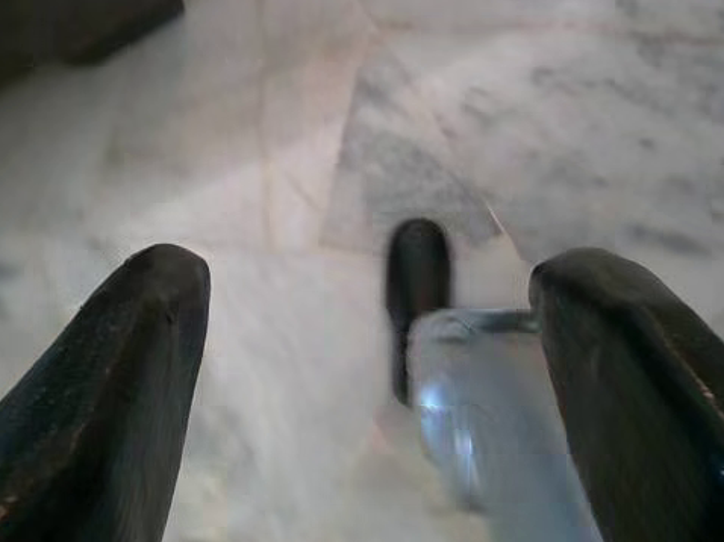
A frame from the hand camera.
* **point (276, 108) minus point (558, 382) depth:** 54.7 centimeters
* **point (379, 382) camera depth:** 65.4 centimeters
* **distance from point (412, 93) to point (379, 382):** 30.5 centimeters
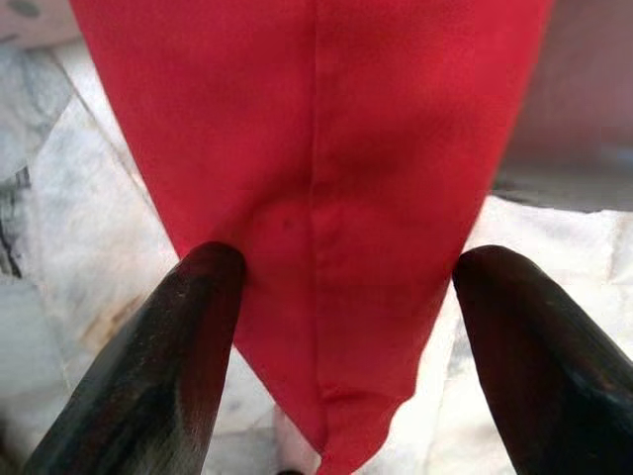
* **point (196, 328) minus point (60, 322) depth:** -64.4 centimeters
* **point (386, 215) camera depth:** 8.3 centimeters
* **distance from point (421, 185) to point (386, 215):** 0.9 centimeters
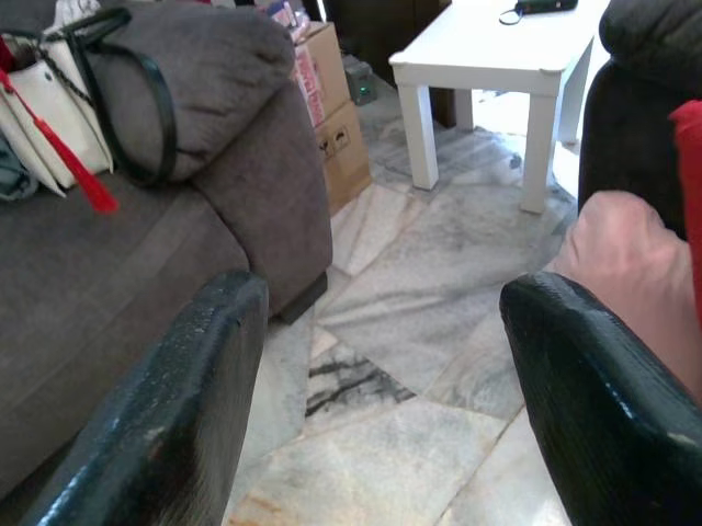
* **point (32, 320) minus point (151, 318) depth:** -9.3 centimeters
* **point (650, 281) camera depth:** 51.7 centimeters
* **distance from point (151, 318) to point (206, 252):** 12.3 centimeters
